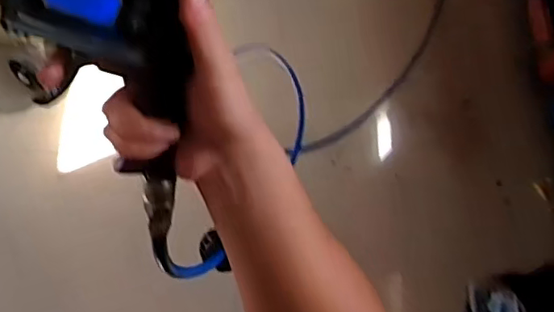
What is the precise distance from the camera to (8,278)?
143.8cm

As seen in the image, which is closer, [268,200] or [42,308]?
[268,200]

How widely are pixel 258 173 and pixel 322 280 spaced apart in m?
0.10

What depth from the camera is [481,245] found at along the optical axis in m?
1.93

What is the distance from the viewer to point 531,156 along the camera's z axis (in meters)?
1.85

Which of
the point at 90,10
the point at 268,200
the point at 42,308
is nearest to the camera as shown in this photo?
the point at 90,10

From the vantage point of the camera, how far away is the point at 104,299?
142.4 cm

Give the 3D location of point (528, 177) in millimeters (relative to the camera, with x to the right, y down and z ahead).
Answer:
(691, 61, 1836)

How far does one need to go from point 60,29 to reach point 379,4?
73.55 inches

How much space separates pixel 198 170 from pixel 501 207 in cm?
162.9

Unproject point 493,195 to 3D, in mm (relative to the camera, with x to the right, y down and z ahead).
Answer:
(612, 115, 1871)

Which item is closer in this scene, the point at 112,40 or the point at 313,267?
the point at 112,40

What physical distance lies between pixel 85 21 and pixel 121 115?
7.0 cm

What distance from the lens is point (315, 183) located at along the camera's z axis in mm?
1928

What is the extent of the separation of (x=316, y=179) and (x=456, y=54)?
542mm

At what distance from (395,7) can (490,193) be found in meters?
0.68

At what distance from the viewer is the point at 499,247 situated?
1.90 metres

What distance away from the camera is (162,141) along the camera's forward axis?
372 mm

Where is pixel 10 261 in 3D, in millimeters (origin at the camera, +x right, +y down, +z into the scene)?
(-699, 277, 1450)

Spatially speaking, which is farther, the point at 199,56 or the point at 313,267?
the point at 313,267

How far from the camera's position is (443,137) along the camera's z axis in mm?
1879

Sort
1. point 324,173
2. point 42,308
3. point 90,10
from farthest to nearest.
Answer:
point 324,173 > point 42,308 > point 90,10

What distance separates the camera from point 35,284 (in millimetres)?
1436
